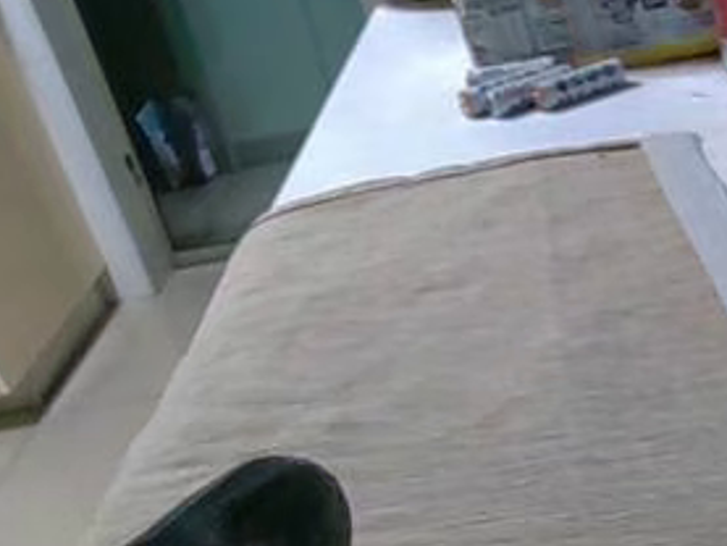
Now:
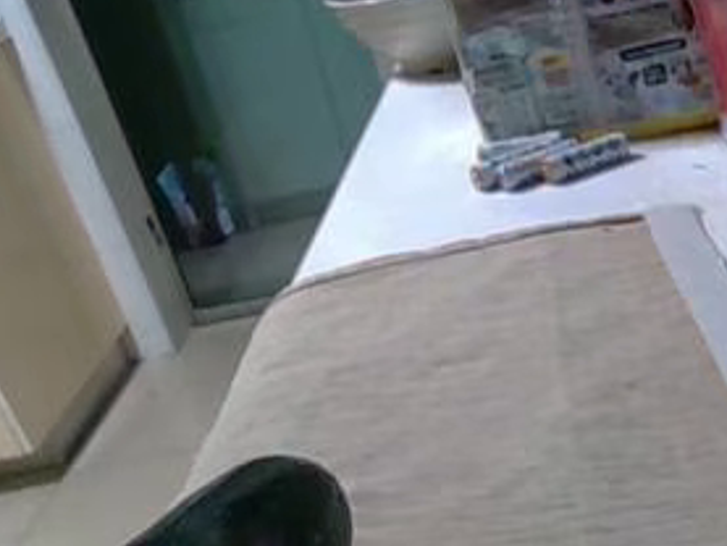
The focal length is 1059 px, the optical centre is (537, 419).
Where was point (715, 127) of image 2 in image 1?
[714, 55]
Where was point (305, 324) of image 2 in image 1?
[283, 250]
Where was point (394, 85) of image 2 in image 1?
[380, 12]
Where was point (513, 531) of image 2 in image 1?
[502, 461]
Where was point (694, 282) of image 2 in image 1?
[693, 210]
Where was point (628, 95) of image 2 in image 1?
[625, 19]
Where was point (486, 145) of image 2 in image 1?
[476, 70]
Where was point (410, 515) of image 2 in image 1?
[393, 445]
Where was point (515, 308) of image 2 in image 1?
[505, 235]
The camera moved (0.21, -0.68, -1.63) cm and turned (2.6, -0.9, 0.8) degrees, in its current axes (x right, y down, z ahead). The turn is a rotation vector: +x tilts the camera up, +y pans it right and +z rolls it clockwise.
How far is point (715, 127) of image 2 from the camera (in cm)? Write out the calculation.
Match in image 1: (714, 55)
Lens distortion: small
Without the rotation = (714, 55) rotated by (-2.6, 0.9, -0.8) degrees = (724, 105)
Shift in y = 105 - 127 = -22 px
Pixels from centre = 105 - 419 = -314 px
Depth = (focal length · move down - pixels from centre · move ahead) / shift = (1059 · (-0.68) - (-314) · (-1.63)) / (-22) = (-720.12 - 511.82) / (-22) = -1231.94 / (-22) = 56.0 cm
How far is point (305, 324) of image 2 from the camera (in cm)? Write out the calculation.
Match in image 1: (283, 250)
Lens distortion: small
Without the rotation = (283, 250) rotated by (-2.6, 0.9, -0.8) degrees = (300, 303)
Shift in y = 303 - 324 = -21 px
Pixels from centre = 303 - 419 = -116 px
Depth = (focal length · move down - pixels from centre · move ahead) / shift = (1059 · (-0.68) - (-116) · (-1.63)) / (-21) = (-720.12 - 189.08) / (-21) = -909.2 / (-21) = 43.3 cm
